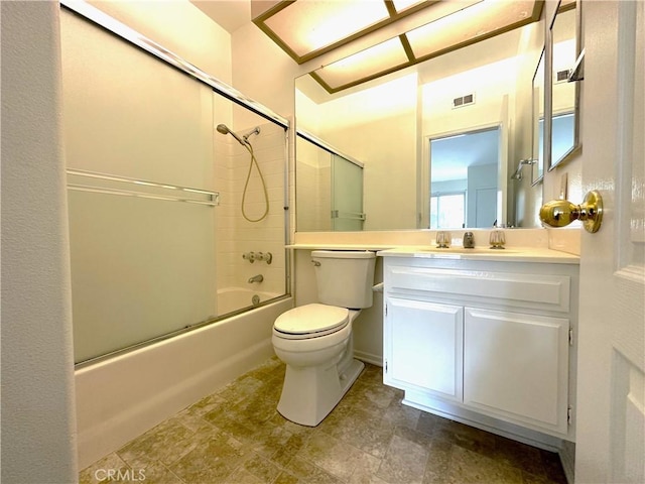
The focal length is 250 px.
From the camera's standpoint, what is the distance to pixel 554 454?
39.9 inches

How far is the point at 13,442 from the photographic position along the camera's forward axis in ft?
1.01

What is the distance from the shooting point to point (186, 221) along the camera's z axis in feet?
4.79

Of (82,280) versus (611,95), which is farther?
(82,280)

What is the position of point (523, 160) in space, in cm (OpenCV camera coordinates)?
(111, -45, 138)

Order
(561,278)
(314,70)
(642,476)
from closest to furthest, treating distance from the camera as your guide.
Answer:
(642,476), (561,278), (314,70)

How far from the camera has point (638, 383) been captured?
11.9 inches

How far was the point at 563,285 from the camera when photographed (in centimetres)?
84

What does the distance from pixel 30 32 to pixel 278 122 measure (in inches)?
71.7

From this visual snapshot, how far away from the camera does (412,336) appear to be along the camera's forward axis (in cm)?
110

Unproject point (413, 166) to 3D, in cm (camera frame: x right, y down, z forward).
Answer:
(61, -50, 166)

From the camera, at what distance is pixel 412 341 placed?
1.10 m

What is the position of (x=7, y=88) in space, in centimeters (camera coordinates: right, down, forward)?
(-40, -19, 31)

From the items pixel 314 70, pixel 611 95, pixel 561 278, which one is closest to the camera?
pixel 611 95

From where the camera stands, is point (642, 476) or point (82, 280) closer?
point (642, 476)

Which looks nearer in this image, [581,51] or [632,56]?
[632,56]

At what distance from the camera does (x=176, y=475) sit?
934 millimetres

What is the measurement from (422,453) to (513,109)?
1778 millimetres

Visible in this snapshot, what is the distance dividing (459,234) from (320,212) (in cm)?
103

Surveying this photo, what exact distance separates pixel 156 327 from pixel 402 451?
1281 millimetres

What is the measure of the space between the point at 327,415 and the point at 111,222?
139 centimetres

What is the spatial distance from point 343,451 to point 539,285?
3.25ft

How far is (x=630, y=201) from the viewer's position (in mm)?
325
